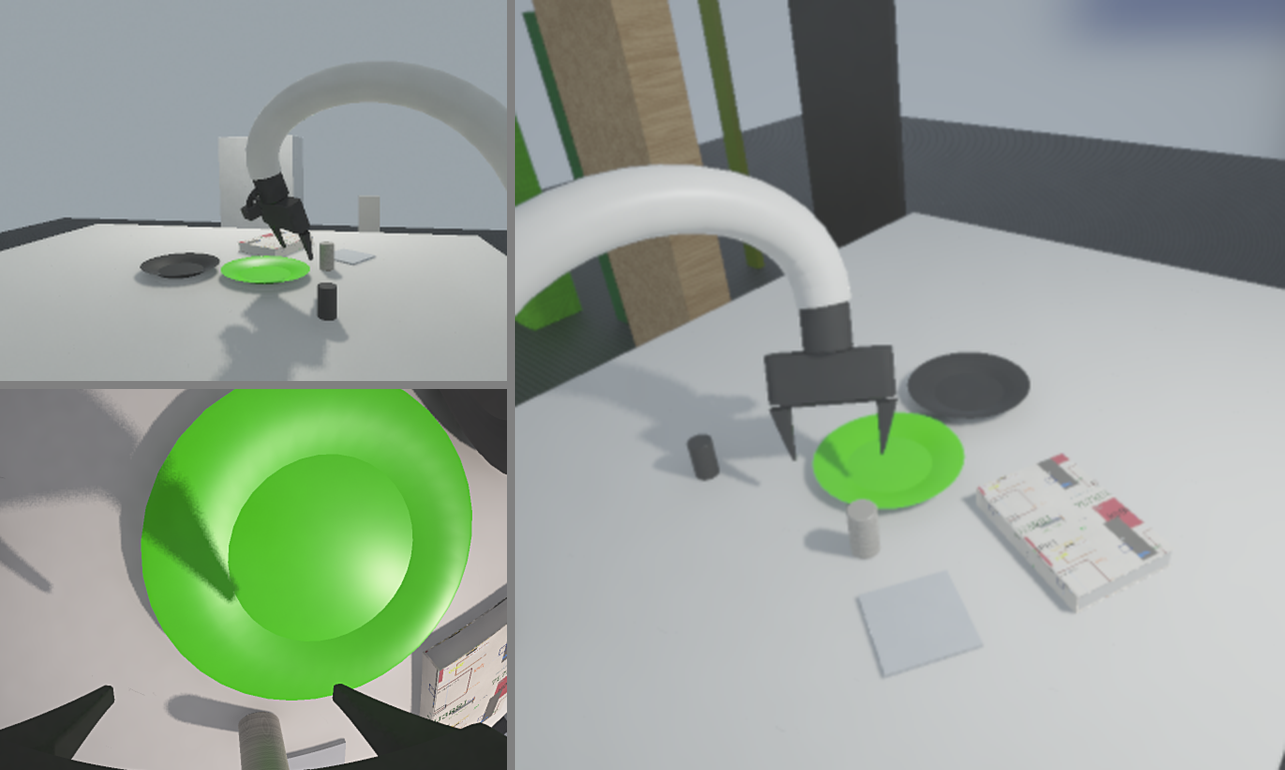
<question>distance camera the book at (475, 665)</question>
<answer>19.1 cm.</answer>
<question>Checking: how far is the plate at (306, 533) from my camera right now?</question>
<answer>14.7 cm.</answer>
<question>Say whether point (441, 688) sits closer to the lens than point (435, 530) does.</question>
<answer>No.</answer>
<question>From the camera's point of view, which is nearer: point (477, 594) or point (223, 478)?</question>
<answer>Point (223, 478).</answer>
